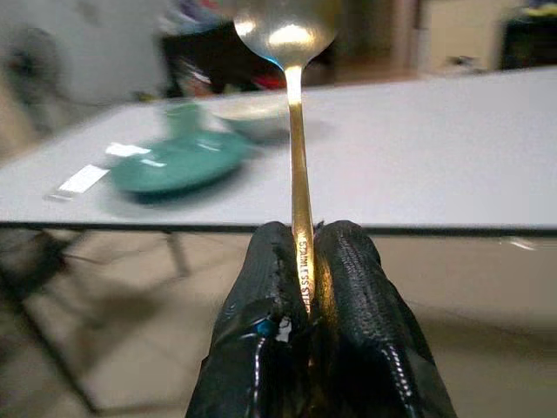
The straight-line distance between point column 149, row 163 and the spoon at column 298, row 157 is 49 centimetres.
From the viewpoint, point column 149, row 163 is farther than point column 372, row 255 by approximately 48 centimetres.
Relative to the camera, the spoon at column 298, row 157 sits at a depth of 12 centimetres.
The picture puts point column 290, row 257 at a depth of 8 centimetres.
